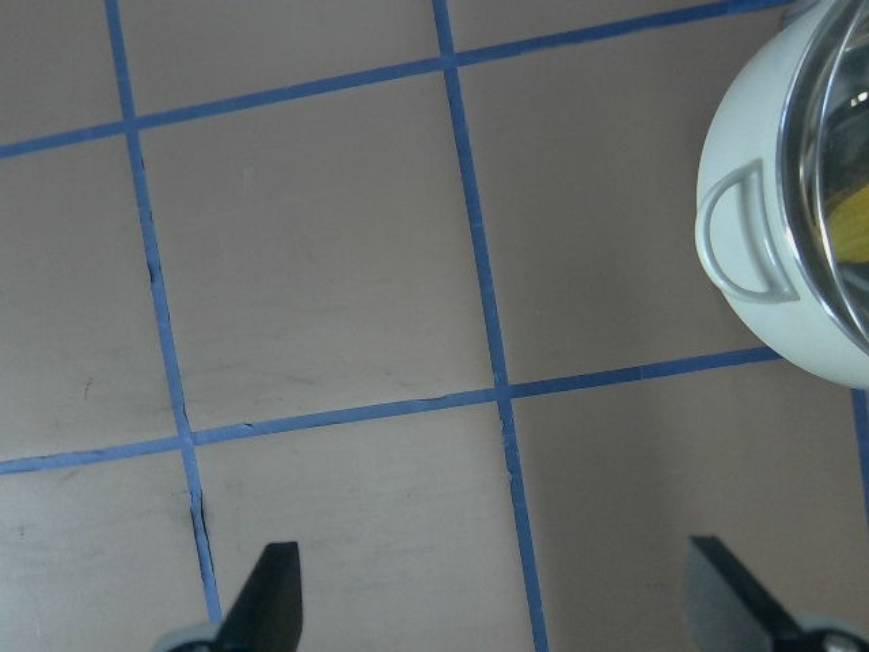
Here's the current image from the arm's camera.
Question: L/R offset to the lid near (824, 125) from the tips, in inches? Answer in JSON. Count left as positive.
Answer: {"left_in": -7.0}

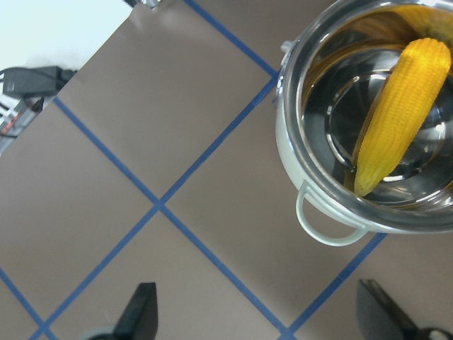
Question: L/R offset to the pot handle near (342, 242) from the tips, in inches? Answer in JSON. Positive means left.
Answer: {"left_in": -3.8}

